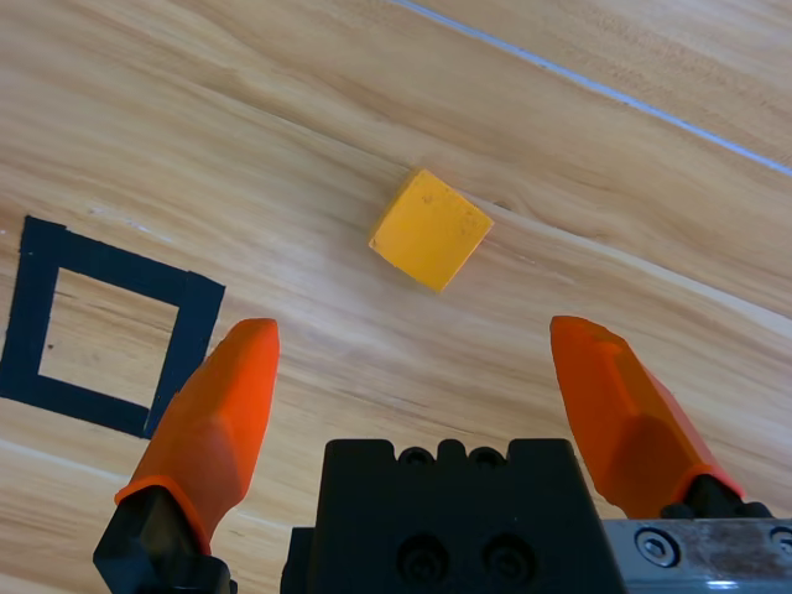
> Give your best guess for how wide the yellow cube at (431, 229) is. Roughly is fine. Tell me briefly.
To grasp the yellow cube at (431, 229), the gripper must open about 0.04 m.
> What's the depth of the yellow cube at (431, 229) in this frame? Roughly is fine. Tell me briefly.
From the viewpoint of this photo, the yellow cube at (431, 229) is 0.20 m away.
